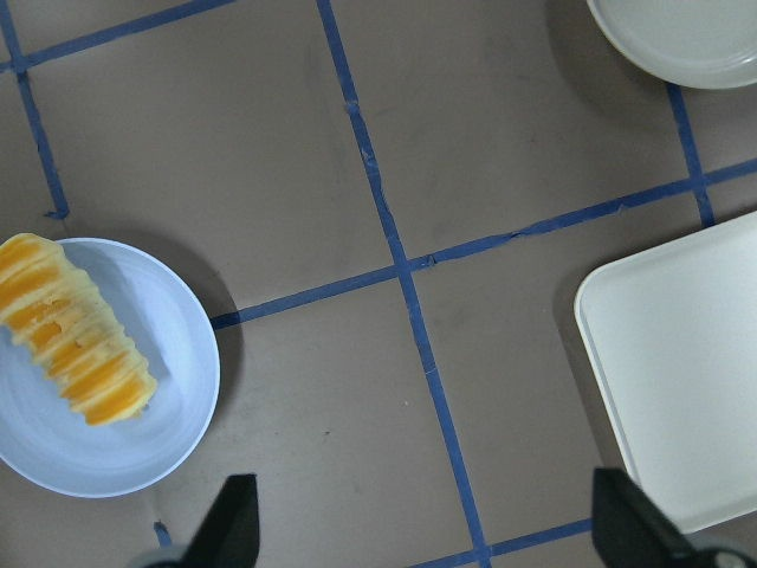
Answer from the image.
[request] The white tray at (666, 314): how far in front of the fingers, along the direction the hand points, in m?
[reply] About 0.266 meters
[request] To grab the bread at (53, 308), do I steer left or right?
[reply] Left
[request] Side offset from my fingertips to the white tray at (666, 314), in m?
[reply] Right: 0.209 meters
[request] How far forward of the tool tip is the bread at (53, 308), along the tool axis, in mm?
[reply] About 225 millimeters
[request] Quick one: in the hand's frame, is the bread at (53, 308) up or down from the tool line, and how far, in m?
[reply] Up: 0.021 meters
